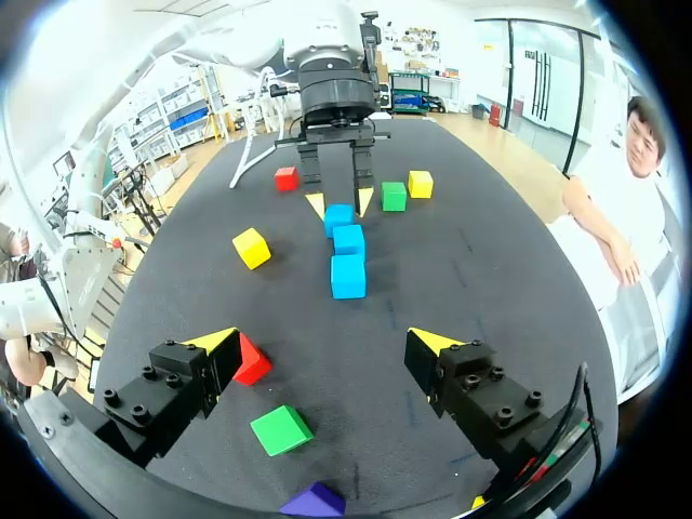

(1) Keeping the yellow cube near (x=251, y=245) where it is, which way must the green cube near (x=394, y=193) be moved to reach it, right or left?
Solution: left
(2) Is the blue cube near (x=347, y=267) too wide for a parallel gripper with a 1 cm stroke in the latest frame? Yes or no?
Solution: yes
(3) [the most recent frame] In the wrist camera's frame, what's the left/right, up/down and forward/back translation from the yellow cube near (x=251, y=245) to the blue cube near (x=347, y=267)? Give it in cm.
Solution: right: 10.1 / down: 2.0 / back: 3.6
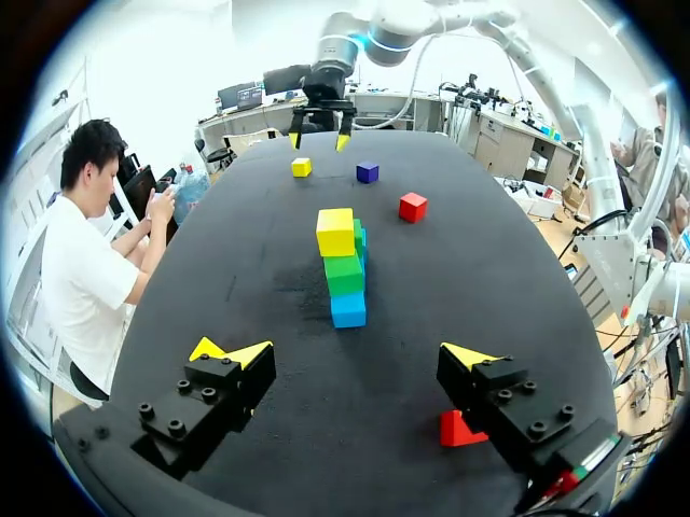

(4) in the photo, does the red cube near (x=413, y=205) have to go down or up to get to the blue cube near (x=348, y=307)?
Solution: down
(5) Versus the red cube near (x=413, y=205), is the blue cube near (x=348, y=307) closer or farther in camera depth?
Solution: closer
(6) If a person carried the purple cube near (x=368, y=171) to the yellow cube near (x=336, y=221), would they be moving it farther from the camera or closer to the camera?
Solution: closer
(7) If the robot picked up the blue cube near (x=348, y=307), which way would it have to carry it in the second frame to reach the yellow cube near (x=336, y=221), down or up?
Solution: up
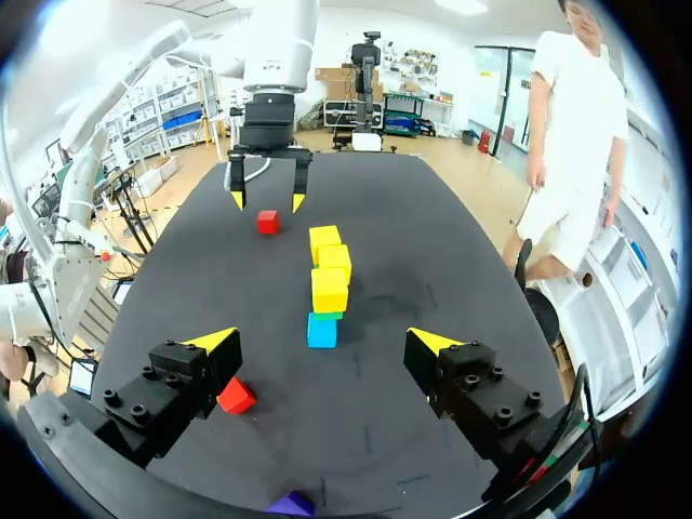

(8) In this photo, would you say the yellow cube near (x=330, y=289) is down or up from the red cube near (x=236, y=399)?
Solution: up
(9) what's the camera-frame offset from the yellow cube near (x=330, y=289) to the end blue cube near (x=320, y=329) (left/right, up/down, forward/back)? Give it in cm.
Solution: left: 1.0 / down: 5.0 / forward: 3.6
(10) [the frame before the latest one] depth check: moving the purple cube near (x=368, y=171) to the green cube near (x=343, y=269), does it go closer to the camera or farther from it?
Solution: closer
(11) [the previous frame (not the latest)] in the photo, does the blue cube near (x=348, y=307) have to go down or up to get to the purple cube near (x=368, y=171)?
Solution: up
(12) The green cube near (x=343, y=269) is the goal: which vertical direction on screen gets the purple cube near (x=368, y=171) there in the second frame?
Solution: down
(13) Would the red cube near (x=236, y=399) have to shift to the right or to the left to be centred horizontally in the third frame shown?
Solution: right
